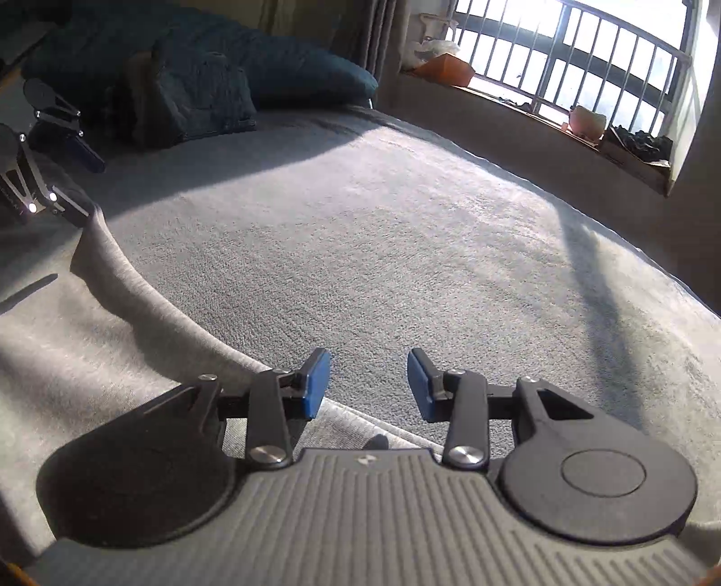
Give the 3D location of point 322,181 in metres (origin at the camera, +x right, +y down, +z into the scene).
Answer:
(-0.059, -0.131, 0.432)

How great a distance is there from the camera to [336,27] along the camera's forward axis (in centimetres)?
137.9

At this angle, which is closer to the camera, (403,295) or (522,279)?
(403,295)

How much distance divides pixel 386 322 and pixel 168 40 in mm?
675

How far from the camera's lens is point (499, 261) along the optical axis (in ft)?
1.178

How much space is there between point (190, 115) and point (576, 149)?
1.371 metres

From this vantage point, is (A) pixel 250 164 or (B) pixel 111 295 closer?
(B) pixel 111 295

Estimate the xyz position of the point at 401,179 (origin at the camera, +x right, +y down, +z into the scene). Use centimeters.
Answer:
(5.4, -15.6, 50.1)

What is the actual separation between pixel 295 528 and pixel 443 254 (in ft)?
1.063

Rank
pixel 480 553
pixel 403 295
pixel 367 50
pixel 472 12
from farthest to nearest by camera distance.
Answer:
1. pixel 472 12
2. pixel 367 50
3. pixel 403 295
4. pixel 480 553

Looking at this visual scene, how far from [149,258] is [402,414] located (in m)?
0.235

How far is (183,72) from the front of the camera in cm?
48.1

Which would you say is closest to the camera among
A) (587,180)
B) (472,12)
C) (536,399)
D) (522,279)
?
(536,399)

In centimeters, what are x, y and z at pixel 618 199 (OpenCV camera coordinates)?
(102.6, -33.1, 105.9)

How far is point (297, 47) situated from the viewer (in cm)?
77.7

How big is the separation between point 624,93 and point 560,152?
94.1cm

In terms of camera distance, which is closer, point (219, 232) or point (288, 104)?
point (219, 232)

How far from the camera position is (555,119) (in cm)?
165.9

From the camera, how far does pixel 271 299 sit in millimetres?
242

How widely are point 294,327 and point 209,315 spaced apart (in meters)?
0.061

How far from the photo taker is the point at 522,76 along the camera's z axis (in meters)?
1.726

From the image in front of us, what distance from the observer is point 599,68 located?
1364mm

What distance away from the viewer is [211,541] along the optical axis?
0.035 meters
